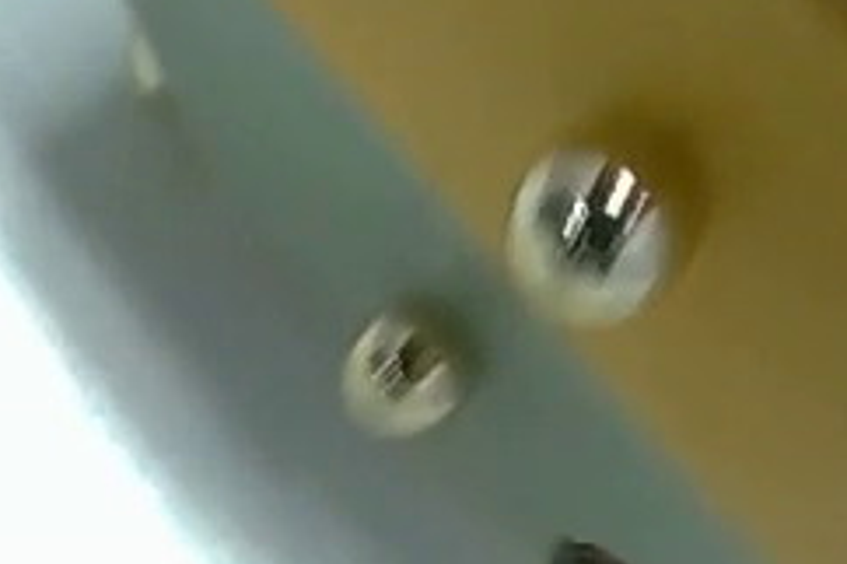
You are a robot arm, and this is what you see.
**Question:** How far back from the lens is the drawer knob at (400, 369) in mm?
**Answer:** Approximately 237 mm

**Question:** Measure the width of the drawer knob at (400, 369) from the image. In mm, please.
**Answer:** Approximately 20 mm

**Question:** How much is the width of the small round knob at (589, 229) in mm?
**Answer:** Approximately 20 mm

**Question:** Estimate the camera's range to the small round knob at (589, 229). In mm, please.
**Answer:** Approximately 159 mm

